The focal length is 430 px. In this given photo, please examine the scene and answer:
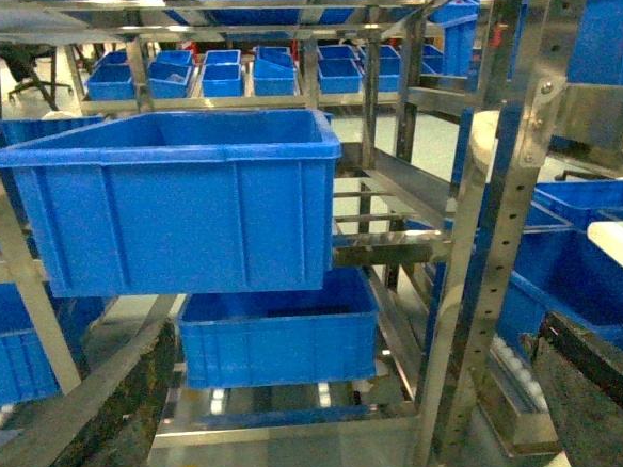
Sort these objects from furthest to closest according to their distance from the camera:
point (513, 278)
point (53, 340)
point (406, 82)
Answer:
point (406, 82) > point (513, 278) > point (53, 340)

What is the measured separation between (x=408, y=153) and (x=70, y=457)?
119.3 centimetres

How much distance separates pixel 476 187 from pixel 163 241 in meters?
0.438

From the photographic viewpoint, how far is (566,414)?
8.9 cm

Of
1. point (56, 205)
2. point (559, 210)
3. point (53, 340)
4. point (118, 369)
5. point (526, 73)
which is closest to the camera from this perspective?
point (118, 369)

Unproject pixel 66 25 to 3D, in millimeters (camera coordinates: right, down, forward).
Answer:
(-483, -413, 862)

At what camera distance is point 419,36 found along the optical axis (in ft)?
3.386

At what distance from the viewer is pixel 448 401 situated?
92.9cm

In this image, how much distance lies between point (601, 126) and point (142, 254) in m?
0.563

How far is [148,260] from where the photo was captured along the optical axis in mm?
483

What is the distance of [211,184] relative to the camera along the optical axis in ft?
1.465

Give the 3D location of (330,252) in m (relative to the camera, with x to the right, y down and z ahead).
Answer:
(0.022, 0.022, 0.506)

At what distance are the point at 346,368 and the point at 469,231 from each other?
17.36 inches

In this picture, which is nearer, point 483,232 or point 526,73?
point 526,73

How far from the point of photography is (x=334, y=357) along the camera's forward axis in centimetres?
93.0

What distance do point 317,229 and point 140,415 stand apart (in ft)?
1.304

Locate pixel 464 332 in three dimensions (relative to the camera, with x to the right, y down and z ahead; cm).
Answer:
(29.7, 19.3, 83.1)

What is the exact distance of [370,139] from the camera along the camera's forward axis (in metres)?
1.206

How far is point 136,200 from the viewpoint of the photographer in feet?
1.485

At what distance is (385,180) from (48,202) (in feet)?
2.563

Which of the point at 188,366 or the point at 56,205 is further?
the point at 188,366

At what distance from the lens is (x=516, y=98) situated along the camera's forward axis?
609 mm
